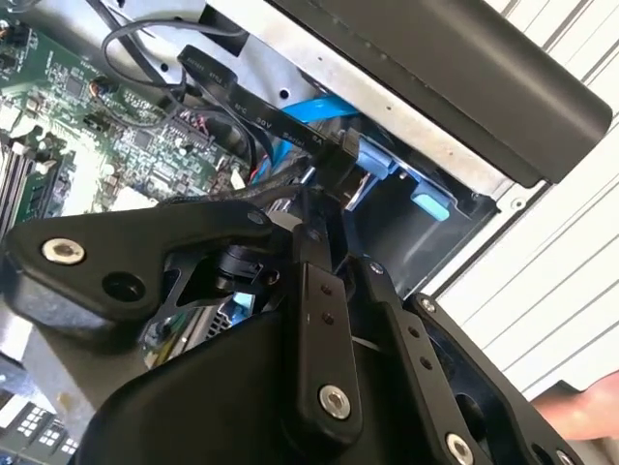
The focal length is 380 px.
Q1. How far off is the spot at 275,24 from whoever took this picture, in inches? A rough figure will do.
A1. 5 inches.

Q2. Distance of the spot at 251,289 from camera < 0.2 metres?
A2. Yes.

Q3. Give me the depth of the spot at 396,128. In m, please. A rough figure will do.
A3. 0.13 metres.

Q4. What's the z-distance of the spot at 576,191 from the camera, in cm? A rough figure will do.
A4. 30 centimetres.

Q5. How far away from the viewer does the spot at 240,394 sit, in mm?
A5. 67 millimetres.

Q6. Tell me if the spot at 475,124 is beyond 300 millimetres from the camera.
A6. No.

